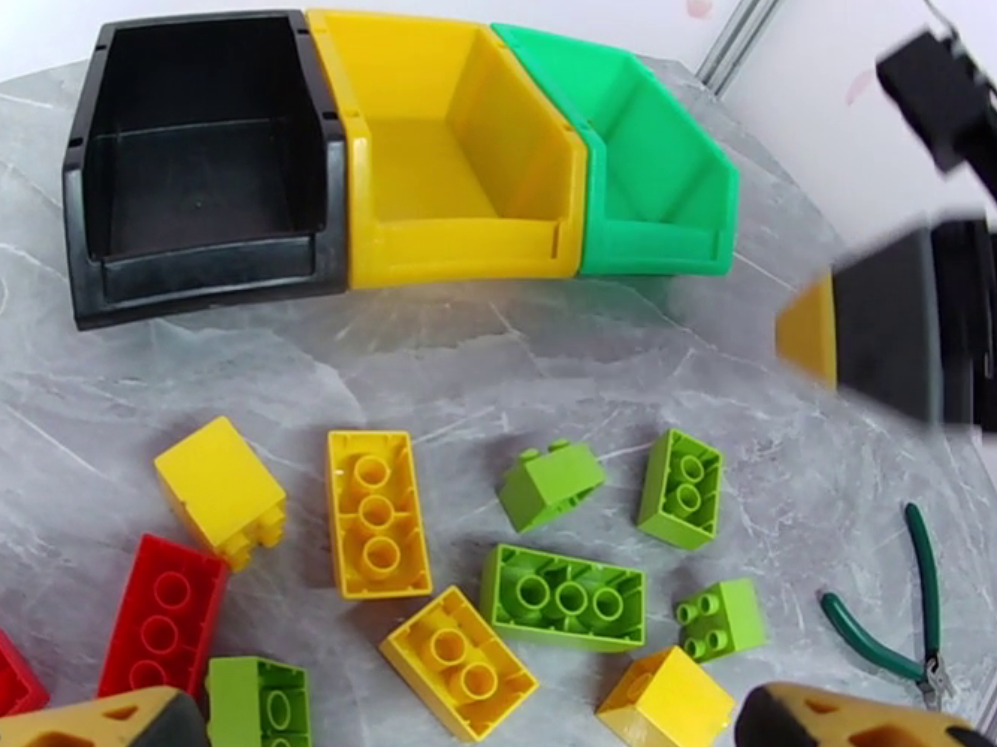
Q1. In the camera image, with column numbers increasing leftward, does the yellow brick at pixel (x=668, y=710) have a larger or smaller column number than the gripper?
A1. Smaller

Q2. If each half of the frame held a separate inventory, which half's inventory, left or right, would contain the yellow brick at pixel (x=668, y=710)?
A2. Right

